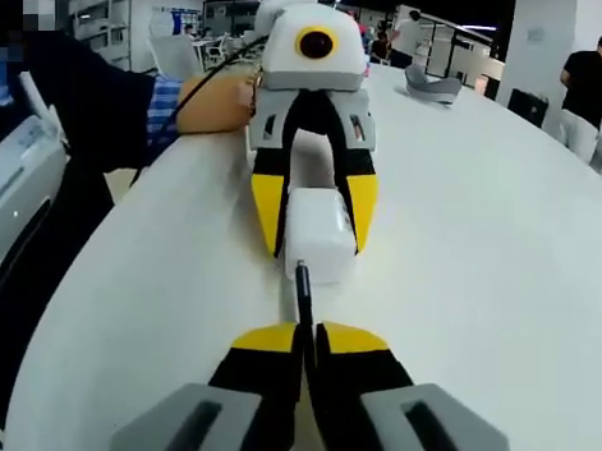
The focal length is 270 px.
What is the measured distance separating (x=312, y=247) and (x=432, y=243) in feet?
0.354

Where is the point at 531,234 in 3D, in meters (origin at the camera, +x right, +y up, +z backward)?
(0.240, -0.015, -0.207)

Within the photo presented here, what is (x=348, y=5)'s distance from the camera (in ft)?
15.243

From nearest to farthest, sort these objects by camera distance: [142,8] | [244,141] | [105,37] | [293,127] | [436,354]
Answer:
[436,354], [293,127], [244,141], [105,37], [142,8]

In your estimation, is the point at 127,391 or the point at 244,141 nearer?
the point at 127,391

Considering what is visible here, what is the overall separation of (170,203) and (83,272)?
0.093 metres

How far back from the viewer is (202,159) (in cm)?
26.6

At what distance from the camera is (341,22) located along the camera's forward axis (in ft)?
0.434

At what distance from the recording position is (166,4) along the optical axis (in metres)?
3.708

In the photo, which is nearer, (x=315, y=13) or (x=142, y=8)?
(x=315, y=13)

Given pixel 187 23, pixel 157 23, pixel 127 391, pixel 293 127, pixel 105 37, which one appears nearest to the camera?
pixel 127 391

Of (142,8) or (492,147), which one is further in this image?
(142,8)

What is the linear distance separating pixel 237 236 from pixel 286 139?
75 mm

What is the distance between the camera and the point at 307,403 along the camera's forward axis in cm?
10.6

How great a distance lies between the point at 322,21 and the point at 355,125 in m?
0.077

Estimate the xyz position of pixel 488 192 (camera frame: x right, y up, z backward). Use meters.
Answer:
(0.223, 0.036, -0.264)

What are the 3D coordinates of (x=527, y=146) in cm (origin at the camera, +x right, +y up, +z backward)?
(57.3, 18.8, -48.3)

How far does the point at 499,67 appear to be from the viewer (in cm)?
242.4

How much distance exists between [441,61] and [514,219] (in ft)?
22.247

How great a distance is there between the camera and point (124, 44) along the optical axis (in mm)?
3031

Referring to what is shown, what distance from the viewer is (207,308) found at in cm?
13.7

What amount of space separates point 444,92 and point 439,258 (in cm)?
60.8

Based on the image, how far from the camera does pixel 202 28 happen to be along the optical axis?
4810mm
